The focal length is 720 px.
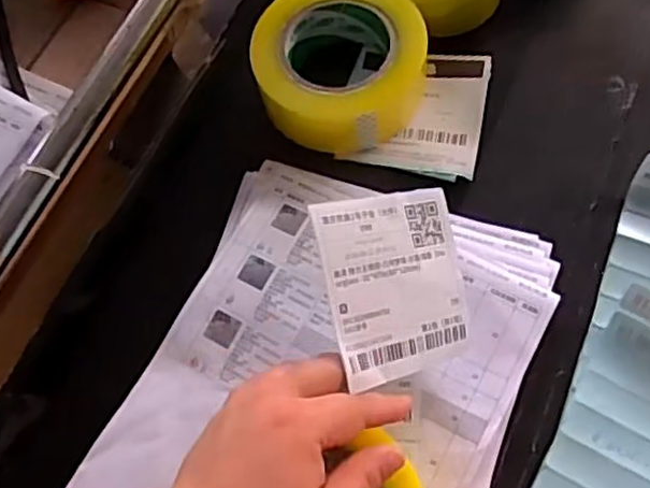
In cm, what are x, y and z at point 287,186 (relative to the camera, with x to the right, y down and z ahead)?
(-2.6, -4.0, 50.7)

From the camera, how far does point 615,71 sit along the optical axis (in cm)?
53.3

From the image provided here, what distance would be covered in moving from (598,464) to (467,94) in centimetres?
26.5

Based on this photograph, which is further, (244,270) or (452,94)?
(452,94)

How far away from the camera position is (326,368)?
373 mm

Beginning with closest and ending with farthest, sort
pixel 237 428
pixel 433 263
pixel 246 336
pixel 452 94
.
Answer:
pixel 237 428, pixel 433 263, pixel 246 336, pixel 452 94

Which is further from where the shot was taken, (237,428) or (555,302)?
(555,302)

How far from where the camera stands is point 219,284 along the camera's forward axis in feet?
1.569

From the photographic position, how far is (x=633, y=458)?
16.53 inches

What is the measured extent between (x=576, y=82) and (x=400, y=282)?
0.782ft

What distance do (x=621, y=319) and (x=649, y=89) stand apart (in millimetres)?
183

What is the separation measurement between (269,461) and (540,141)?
0.312m

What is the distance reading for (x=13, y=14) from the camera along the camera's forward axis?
551 mm

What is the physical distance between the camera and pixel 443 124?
522 mm

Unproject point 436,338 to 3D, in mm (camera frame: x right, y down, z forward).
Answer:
(64, 54, 416)

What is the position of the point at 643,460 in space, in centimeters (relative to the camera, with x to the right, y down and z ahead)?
(18.3, 12.5, 41.9)

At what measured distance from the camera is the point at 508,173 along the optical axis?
1.658 feet

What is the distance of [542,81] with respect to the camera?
0.533 meters

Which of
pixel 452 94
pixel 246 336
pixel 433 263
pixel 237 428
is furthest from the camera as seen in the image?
pixel 452 94

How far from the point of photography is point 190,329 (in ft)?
1.550

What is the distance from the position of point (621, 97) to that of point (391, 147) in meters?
0.171

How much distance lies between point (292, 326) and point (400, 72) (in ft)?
0.627

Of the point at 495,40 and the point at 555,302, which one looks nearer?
the point at 555,302
